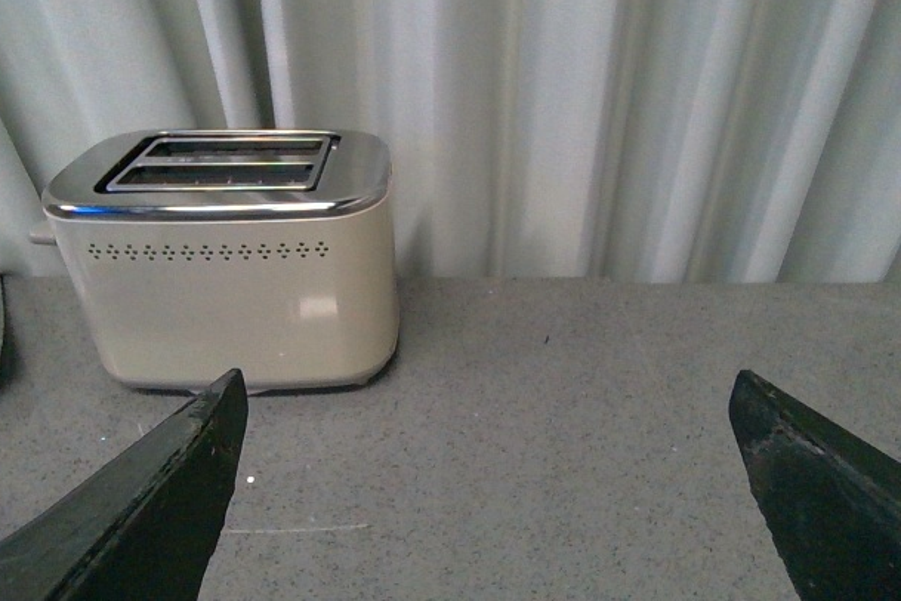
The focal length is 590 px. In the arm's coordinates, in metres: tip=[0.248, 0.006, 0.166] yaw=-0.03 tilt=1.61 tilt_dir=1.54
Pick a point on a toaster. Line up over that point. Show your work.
Toaster: pixel (225, 249)
Going straight down, the gripper lands: below the image
Gap right in the image ≈ -0.153 m
Gap up in the image ≈ 0.285 m
Image right, in the arm's axes = (cos(yaw), sin(yaw)) = (cos(-0.03), sin(-0.03)) = (1.000, -0.030)
Image up, in the arm's axes = (-sin(yaw), cos(yaw)) = (0.030, 1.000)
Move = gap right × image right + gap up × image up = -0.153 × (1.000, -0.030) + 0.285 × (0.030, 1.000) = (-0.144, 0.290) m
Target = tip + move = (0.248, 0.006) + (-0.144, 0.290) = (0.104, 0.296) m
Length of the move = √((-0.144)² + 0.290²) = 0.324 m
Already lined up (within 0.02 m)? 0.324 ≥ 0.02, so no
